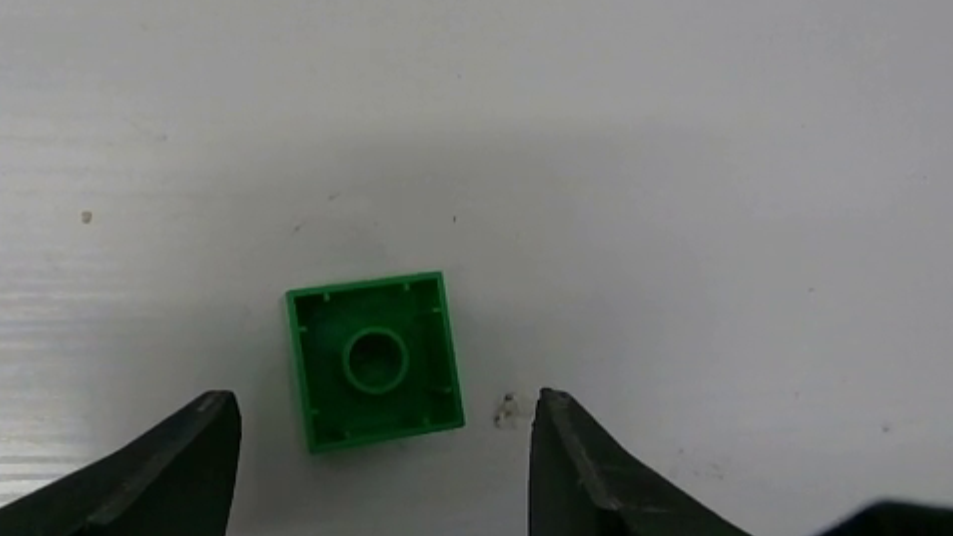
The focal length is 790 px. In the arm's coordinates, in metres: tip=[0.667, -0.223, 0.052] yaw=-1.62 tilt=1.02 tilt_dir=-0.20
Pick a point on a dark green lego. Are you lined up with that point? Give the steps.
Dark green lego: pixel (374, 355)
Going straight down, the gripper lands at: (342, 415)
Error right in the picture: about 0.006 m
Error up in the picture: about 0.012 m
Picture right, in the arm's axes = (cos(yaw), sin(yaw)) = (cos(-1.62), sin(-1.62)) = (-0.049, -0.999)
Picture up, in the arm's axes = (-sin(yaw), cos(yaw)) = (0.999, -0.049)
Move = error right * picture right + error up * picture up = 0.006 * (-0.049, -0.999) + 0.012 * (0.999, -0.049) = (0.012, -0.007) m
Goal = tip + move = (0.667, -0.223) + (0.012, -0.007) = (0.679, -0.230) m
Length of the move = sqrt(0.012^2 + (-0.007)^2) = 0.014 m
Lined up (within 0.02 m)? 0.014 < 0.02, so yes
